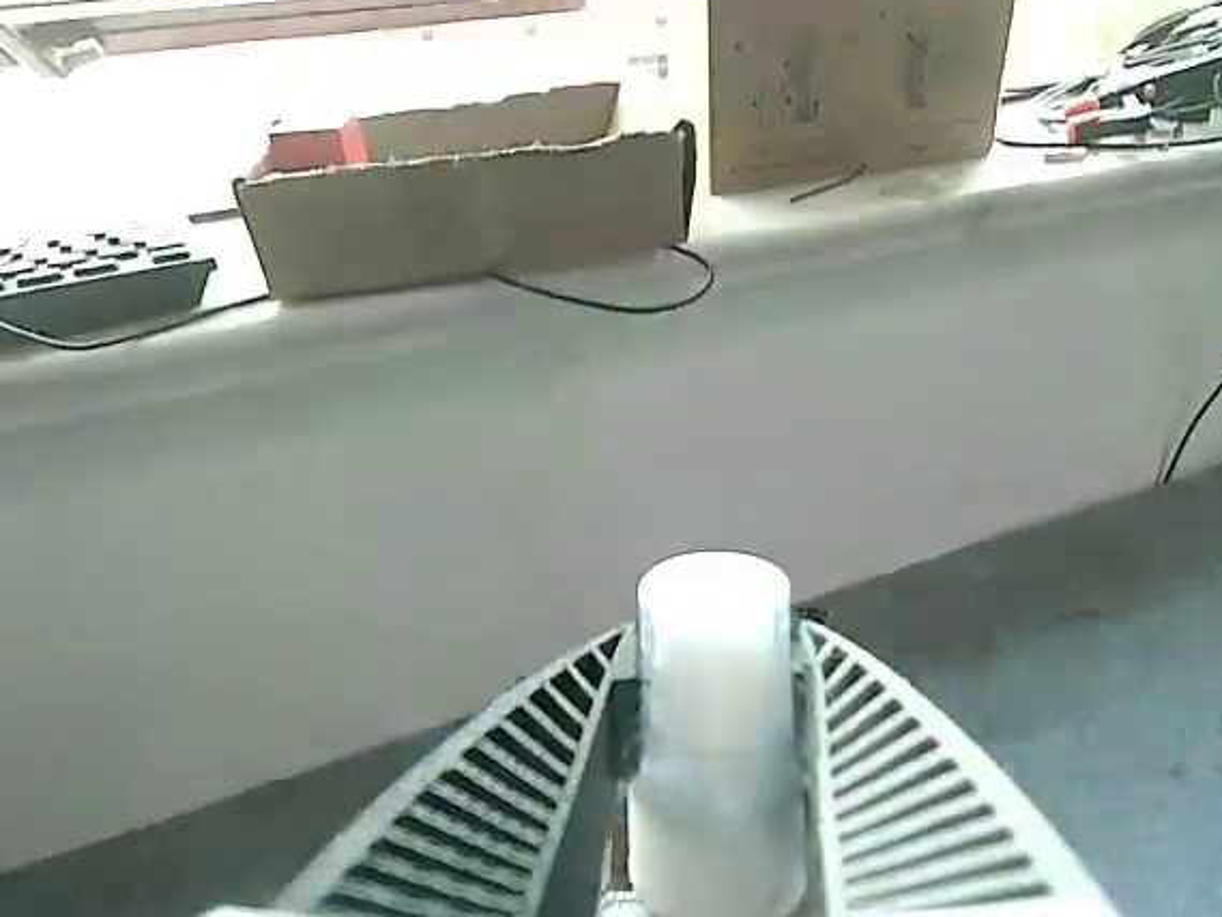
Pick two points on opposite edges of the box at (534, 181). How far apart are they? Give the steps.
Real span ≈ 18.5 cm
Edge pixels: (248, 224), (694, 158)
Span in the image = √((694 − 248)² + (224 − 158)²) = 451 px
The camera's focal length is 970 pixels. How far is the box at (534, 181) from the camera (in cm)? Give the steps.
Depth = focal length × real span ÷ span in the image = 970 × 18.5 ÷ 451 = 39.8 cm
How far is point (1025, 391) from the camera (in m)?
0.66
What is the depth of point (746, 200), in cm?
53.4
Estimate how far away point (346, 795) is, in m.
0.54
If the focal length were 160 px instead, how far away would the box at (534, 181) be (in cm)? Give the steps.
Depth = focal length × real span ÷ span in the image = 160 × 18.5 ÷ 451 = 6.6 cm
